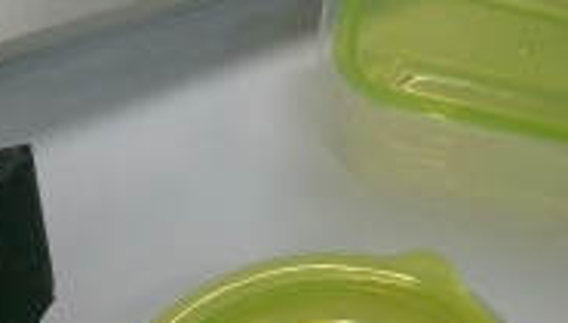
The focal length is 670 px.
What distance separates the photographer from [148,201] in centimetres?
24.1

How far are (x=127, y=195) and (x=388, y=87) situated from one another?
0.330 feet

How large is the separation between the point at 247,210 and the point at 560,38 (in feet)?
0.532

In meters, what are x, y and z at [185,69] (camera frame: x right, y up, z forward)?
(-0.043, 0.040, 0.295)

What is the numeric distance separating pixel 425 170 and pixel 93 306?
14.7cm

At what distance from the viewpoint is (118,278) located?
8.51 inches

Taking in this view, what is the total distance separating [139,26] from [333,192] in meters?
0.119

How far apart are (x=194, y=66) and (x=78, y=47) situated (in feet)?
0.165

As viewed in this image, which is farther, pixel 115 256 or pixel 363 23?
pixel 363 23

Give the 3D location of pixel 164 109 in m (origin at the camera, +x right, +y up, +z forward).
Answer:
(-0.049, 0.021, 0.275)

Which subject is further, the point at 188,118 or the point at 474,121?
the point at 188,118

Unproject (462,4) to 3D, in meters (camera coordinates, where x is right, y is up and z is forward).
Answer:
(0.078, 0.068, 0.295)

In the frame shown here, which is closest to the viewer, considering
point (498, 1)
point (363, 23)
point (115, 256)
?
point (115, 256)

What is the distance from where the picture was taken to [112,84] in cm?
27.9

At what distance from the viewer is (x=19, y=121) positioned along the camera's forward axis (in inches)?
10.02

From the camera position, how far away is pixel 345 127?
0.953 ft

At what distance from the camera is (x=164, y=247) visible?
8.98 inches

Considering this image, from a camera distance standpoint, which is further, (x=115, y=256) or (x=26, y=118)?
(x=26, y=118)

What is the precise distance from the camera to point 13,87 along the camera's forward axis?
0.874ft

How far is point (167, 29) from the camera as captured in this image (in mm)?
311

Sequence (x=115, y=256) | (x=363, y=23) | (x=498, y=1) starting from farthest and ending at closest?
(x=498, y=1) > (x=363, y=23) > (x=115, y=256)

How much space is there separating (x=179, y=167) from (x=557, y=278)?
0.152 metres

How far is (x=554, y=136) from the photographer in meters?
0.236
